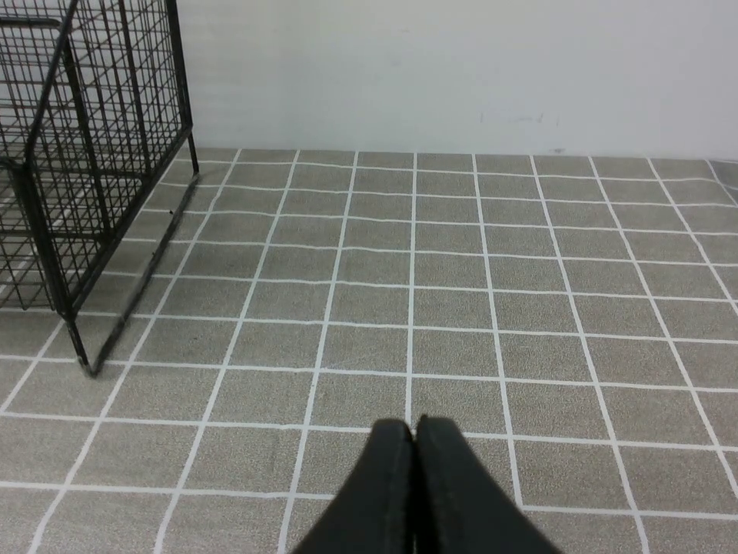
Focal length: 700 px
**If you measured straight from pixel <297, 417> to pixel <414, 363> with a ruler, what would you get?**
0.070 m

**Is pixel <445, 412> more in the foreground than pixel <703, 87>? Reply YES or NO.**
YES

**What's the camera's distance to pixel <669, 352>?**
0.379 m

